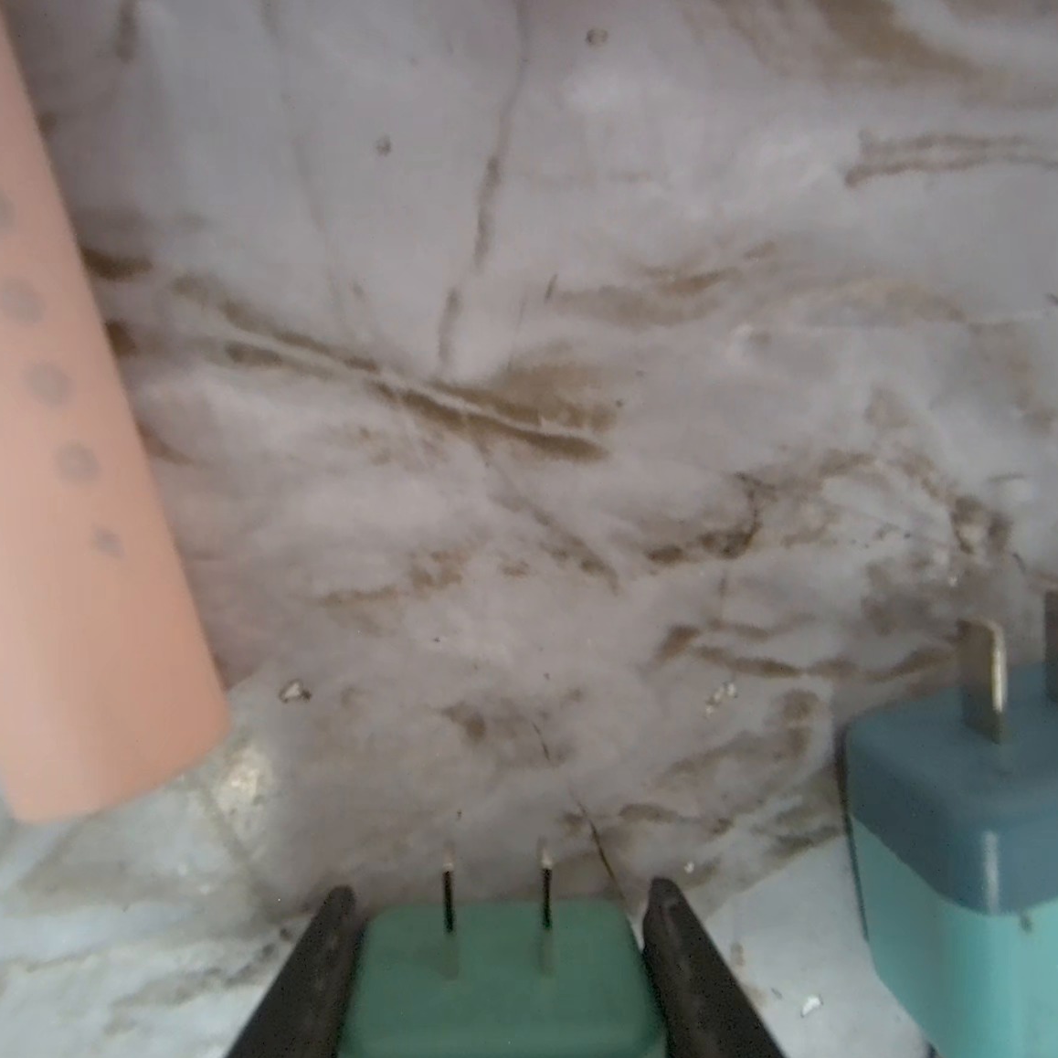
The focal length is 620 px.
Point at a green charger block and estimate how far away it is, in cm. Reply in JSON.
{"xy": [503, 1007], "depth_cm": 7.4}
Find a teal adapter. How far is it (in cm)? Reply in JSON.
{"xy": [1052, 793], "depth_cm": 7.4}
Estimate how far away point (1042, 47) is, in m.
0.080
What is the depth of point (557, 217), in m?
0.078
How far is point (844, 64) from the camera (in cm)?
7.8
